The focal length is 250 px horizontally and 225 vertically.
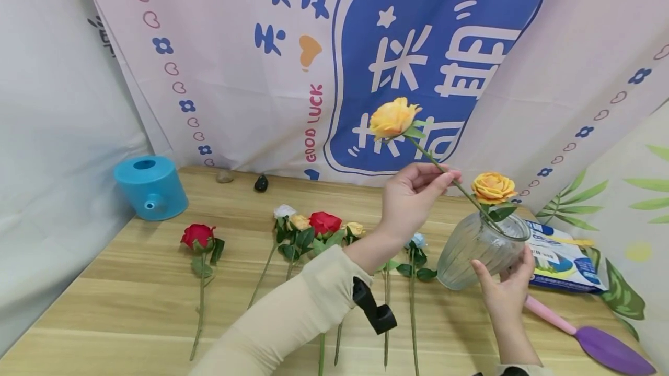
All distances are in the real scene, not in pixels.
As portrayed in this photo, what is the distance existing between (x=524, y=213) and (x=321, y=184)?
0.618 metres

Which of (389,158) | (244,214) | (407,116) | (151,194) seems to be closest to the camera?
(407,116)

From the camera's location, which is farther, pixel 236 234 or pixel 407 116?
pixel 236 234

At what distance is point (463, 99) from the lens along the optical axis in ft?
1.705

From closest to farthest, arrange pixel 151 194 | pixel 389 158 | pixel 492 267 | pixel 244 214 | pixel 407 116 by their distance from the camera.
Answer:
pixel 407 116 < pixel 492 267 < pixel 151 194 < pixel 244 214 < pixel 389 158

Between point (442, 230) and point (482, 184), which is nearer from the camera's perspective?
point (482, 184)

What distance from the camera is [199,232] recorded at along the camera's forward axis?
1.495 ft

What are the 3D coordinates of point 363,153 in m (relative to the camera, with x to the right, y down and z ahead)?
(0.056, -0.105, 0.664)

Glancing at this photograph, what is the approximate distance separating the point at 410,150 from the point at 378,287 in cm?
36.2

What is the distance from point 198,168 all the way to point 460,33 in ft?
2.303

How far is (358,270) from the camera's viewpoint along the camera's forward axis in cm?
27.1

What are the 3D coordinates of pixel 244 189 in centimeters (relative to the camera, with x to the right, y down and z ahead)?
(-24.8, 0.2, 64.0)

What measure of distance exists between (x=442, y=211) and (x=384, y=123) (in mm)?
530

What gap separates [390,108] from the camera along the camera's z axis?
0.258 meters

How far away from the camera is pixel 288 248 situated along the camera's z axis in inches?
19.75

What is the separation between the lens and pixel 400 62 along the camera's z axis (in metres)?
0.497

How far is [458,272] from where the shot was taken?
0.451m

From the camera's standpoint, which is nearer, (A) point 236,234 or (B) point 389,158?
(A) point 236,234

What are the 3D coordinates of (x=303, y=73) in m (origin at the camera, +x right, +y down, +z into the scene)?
(-0.073, -0.239, 0.471)

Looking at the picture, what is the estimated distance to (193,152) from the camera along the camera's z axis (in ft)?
2.176

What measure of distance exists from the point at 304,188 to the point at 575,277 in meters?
0.631

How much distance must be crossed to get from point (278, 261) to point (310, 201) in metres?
0.192

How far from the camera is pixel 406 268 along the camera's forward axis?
1.685ft
